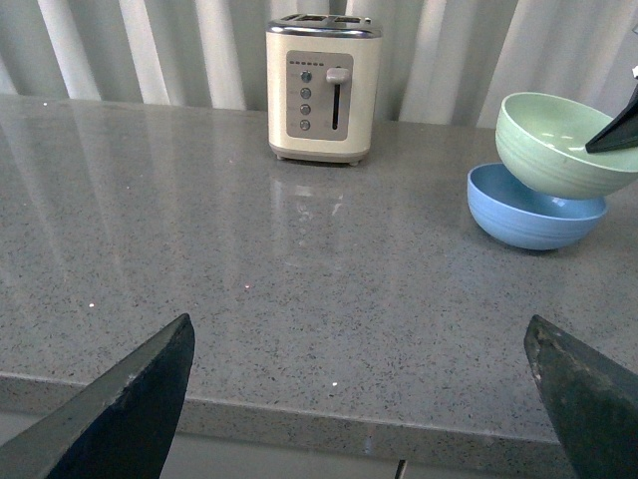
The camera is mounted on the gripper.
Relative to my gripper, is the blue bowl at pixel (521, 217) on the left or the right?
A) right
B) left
A
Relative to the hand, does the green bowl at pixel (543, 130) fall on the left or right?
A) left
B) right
B
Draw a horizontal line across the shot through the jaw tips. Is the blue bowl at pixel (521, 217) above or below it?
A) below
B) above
B
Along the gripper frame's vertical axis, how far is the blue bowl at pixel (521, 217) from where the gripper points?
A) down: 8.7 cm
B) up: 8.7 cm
A
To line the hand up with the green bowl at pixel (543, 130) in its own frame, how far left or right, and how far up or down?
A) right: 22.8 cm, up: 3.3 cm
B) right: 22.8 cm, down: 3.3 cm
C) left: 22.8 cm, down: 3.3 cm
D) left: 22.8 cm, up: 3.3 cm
B
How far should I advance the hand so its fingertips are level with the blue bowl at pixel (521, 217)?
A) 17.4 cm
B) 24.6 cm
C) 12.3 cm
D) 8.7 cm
B
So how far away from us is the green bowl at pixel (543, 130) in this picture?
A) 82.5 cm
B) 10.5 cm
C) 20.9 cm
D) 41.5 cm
D
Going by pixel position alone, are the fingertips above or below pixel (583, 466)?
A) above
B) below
A
